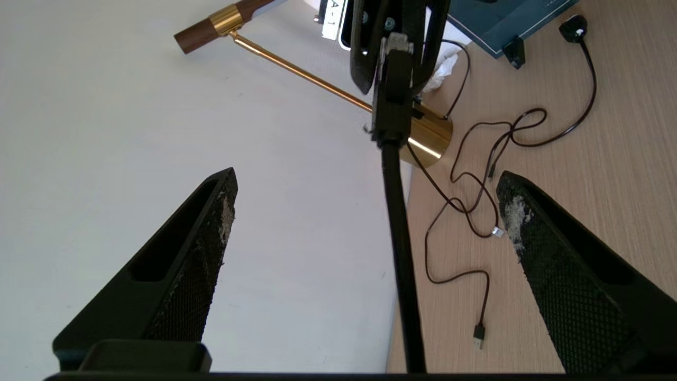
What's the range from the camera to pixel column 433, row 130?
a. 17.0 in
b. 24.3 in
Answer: b. 24.3 in
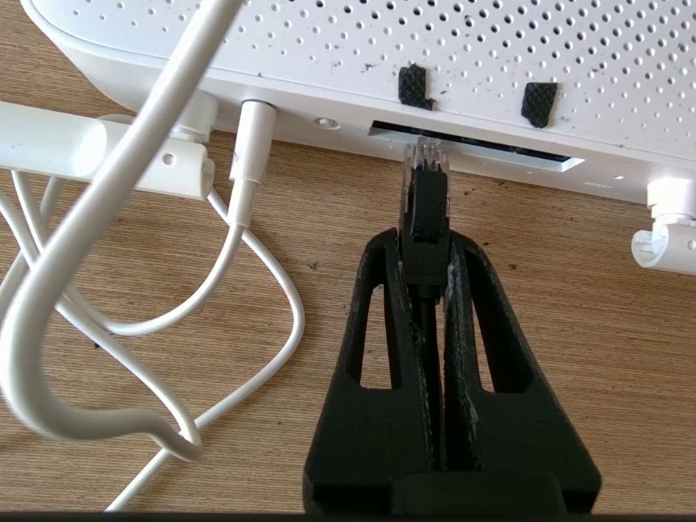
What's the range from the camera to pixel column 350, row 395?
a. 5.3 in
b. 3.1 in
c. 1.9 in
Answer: b. 3.1 in
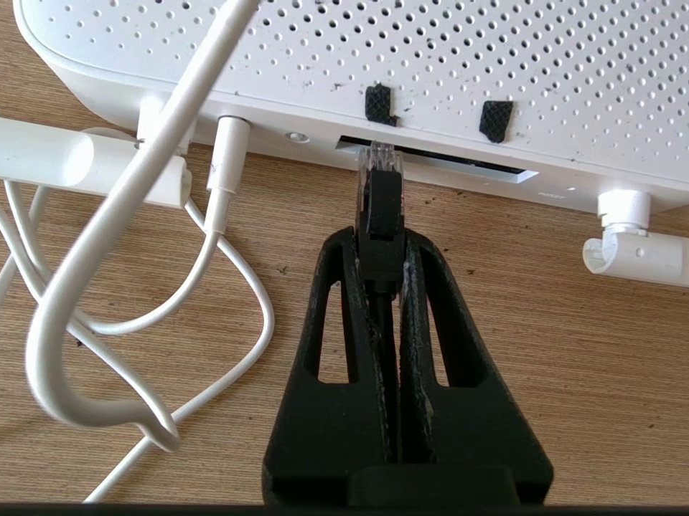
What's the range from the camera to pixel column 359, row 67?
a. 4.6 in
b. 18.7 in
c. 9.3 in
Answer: a. 4.6 in
